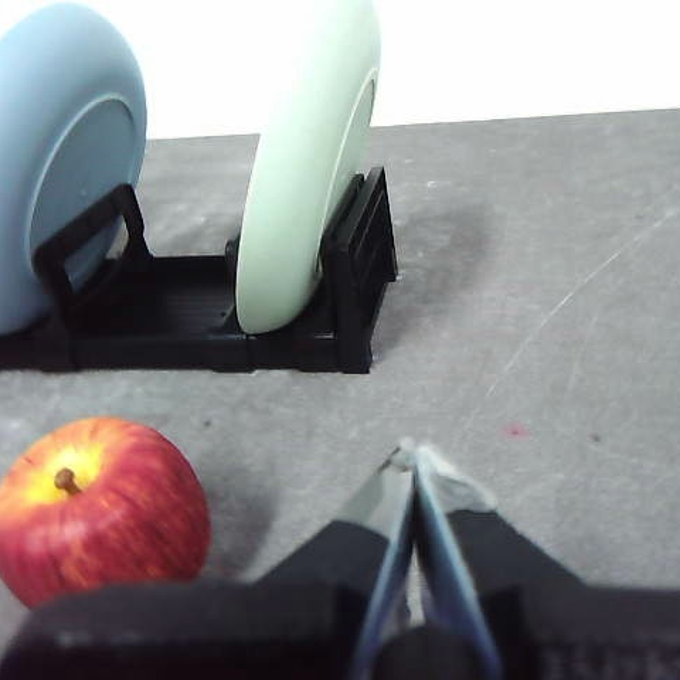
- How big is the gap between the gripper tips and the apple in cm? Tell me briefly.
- Looks like 13.1 cm.
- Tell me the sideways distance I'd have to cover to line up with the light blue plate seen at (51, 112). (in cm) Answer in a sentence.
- It's 17.8 cm to the left.
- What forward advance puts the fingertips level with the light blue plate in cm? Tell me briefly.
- Around 21.9 cm to go.
